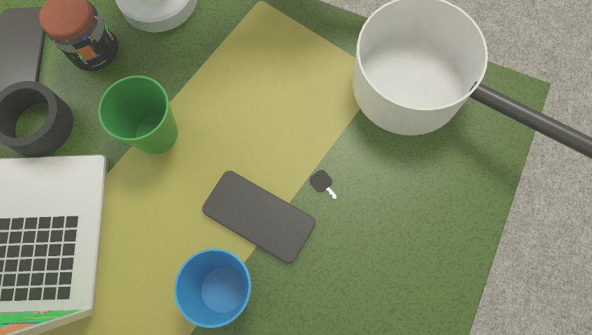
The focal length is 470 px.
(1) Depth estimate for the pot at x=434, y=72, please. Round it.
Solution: The camera is 0.71 m from the pot at x=434, y=72.
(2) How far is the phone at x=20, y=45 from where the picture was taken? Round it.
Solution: About 0.74 m from the camera.
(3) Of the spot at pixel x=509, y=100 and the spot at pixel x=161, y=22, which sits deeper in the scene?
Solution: The more distant is the spot at pixel x=161, y=22.
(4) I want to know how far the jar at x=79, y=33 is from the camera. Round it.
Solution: Close to 0.65 m.
